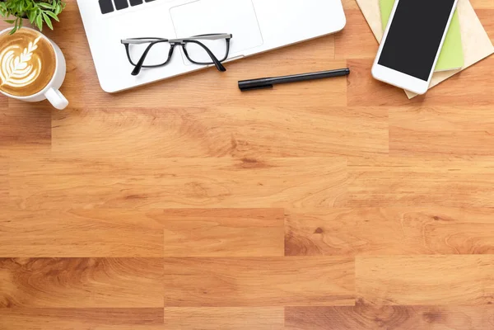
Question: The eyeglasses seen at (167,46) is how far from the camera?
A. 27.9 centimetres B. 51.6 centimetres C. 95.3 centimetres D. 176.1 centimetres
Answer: C

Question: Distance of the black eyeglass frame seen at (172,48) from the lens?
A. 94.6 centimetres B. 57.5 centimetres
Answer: A

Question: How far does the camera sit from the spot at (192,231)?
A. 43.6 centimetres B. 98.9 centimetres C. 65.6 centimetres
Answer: B

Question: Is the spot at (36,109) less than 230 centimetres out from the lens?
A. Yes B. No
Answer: A

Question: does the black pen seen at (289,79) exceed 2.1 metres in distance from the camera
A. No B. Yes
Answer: A

